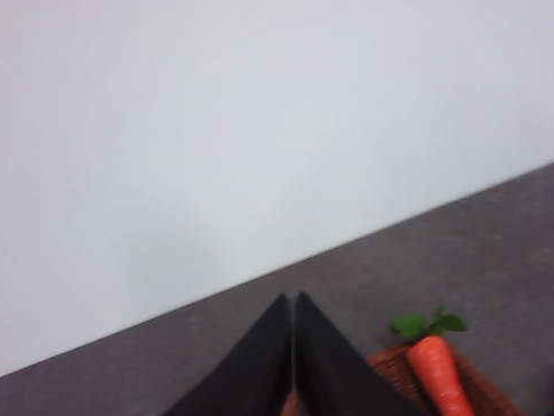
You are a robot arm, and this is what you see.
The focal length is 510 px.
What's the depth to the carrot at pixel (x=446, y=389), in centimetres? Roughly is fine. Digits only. 50
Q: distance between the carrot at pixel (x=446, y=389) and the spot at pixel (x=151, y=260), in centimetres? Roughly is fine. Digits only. 45
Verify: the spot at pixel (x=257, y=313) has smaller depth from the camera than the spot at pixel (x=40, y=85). No
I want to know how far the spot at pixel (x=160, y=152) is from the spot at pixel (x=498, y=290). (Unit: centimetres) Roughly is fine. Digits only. 50
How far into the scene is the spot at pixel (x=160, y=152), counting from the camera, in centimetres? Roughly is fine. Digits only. 71
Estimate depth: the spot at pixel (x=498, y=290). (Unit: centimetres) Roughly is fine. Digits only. 70
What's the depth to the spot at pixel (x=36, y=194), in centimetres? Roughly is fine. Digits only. 68
